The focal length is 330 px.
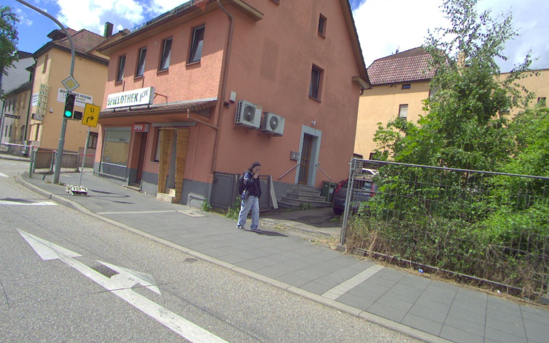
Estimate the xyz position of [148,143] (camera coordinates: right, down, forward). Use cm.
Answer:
(-509, -111, 1339)

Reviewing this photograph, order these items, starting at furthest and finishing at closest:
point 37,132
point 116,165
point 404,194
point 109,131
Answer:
point 37,132 → point 109,131 → point 116,165 → point 404,194

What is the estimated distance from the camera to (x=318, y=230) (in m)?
9.28

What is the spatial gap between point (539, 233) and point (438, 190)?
1771mm

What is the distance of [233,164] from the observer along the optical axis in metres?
11.3

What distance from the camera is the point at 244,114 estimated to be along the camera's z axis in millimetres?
10812

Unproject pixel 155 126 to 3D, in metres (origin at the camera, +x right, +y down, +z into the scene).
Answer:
(-4.69, -1.69, 13.01)

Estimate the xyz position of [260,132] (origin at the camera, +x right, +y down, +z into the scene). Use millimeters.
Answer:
(-514, -1321, 11893)

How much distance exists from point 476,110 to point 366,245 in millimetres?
4109

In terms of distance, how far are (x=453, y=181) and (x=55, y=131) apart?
90.2 ft

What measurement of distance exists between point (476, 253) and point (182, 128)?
9141 mm

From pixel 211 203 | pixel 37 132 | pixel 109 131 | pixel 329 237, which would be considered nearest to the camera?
pixel 329 237

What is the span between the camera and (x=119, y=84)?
16.1m

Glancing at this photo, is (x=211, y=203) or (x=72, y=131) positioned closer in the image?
(x=211, y=203)

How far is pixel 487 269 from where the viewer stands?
19.3 feet

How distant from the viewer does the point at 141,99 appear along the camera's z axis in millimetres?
12325

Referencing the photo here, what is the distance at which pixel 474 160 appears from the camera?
24.8ft

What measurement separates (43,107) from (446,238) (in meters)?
27.8

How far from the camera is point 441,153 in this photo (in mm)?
7430

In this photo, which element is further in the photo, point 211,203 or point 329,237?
point 211,203

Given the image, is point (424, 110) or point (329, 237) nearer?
point (424, 110)

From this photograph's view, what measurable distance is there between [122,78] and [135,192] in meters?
6.23

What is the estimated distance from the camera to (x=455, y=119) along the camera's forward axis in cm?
825
